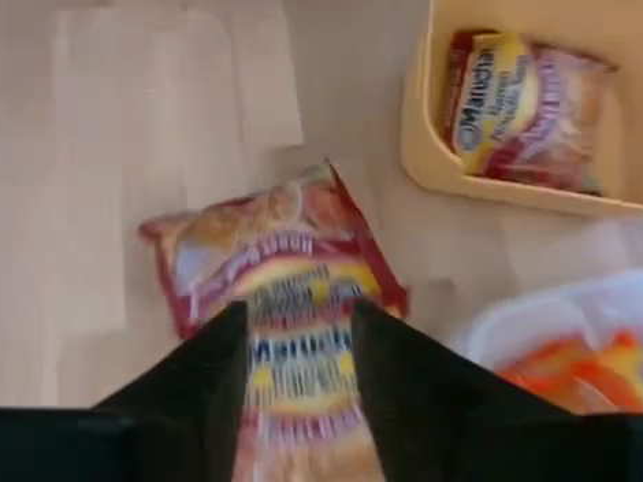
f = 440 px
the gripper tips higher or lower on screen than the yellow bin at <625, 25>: lower
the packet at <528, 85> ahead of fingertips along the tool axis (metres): 0.250
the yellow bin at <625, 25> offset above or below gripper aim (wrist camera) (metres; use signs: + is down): -0.091
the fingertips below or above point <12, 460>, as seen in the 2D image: above
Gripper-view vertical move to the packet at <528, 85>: up
